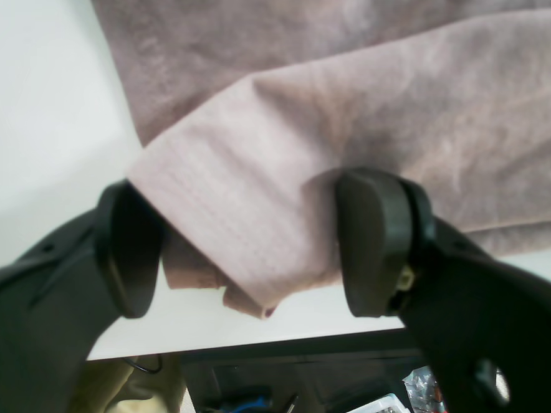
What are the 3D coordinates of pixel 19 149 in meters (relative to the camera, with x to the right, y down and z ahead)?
(-0.104, -0.023, 0.132)

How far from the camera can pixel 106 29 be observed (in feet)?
0.348

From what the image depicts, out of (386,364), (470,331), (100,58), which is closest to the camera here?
(470,331)

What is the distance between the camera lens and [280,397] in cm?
54.4

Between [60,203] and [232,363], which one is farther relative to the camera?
[232,363]

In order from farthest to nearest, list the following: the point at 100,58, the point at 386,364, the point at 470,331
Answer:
the point at 386,364 → the point at 100,58 → the point at 470,331

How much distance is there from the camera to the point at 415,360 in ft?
1.672

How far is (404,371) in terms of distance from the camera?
1.687 ft

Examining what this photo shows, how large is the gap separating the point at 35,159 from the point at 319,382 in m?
0.521

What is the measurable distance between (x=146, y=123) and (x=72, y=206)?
0.174 ft

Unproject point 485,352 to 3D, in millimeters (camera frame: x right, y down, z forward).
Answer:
(42, 29, 69)

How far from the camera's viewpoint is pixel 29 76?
0.388ft

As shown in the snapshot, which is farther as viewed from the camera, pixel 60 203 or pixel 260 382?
pixel 260 382

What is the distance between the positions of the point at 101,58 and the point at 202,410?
61.7cm

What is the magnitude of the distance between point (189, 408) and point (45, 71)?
0.620 meters

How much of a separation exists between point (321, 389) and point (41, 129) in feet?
1.776

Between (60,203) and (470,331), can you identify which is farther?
(60,203)

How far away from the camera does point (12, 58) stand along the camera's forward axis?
0.117 meters

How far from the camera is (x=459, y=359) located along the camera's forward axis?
0.075 m

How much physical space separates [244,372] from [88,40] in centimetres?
53.3

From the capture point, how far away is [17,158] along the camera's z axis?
13.5 centimetres

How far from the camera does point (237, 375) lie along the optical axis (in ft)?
1.765

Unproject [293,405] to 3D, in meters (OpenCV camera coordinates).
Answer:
(0.028, 0.325, 0.544)
